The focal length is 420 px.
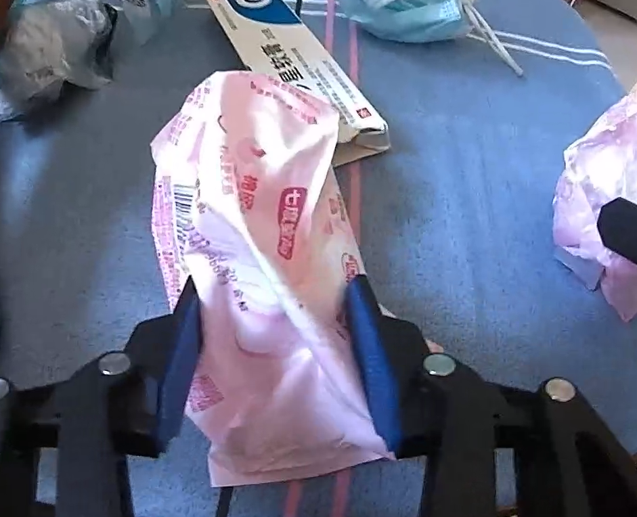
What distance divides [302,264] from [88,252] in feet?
0.292

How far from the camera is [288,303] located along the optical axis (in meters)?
0.102

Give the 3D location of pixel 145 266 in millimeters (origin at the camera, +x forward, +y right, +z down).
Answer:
(147, -64, 5)

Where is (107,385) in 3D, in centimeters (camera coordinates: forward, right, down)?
(7.1, -3.9, 2.6)

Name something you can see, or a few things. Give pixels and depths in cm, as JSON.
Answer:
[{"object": "crumpled blue mask", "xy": [401, 8], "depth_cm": 19.3}, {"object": "toothpaste box", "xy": [299, 59], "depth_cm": 17.2}, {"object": "pink printed wrapper", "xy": [265, 235], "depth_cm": 10.9}]

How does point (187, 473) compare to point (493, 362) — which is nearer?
point (187, 473)

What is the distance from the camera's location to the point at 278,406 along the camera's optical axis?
0.366 feet

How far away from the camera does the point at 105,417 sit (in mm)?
64

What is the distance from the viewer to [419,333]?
0.319 ft

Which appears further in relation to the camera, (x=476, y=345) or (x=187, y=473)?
(x=476, y=345)

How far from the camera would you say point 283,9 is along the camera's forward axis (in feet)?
0.623

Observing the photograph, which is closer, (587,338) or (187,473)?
(187,473)

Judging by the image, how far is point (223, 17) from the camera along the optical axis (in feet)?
0.594

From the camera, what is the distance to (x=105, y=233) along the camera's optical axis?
0.488 ft

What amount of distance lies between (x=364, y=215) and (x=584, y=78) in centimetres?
21.3

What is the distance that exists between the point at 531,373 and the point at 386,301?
6.9 cm

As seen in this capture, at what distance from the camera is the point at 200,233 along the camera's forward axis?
108 mm
